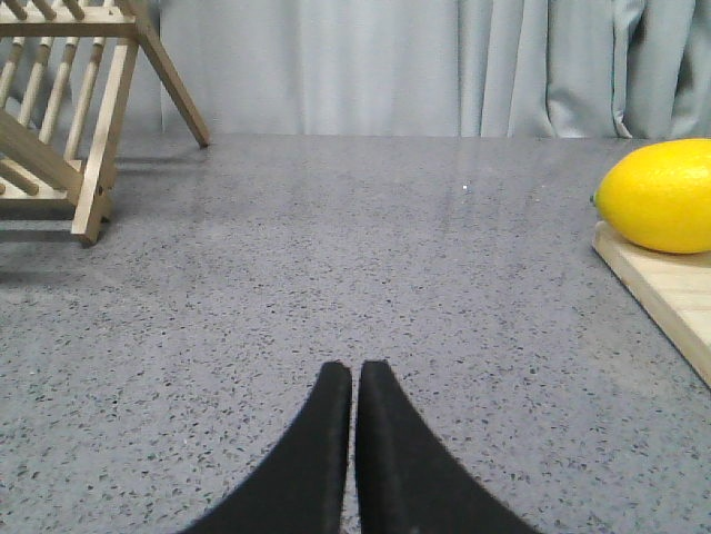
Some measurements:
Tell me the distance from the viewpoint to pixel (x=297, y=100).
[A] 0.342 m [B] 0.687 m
B
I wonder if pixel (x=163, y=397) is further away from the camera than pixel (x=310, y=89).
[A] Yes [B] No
B
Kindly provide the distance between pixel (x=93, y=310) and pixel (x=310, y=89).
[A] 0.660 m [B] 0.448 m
B
